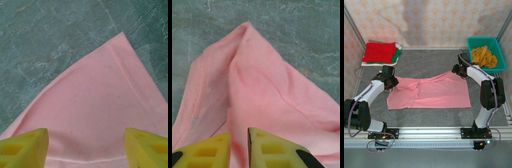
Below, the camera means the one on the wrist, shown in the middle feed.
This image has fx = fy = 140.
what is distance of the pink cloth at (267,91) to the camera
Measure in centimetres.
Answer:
Estimated at 16.9 centimeters.
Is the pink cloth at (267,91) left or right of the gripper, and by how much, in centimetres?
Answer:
Estimate: 3.4 centimeters to the right.
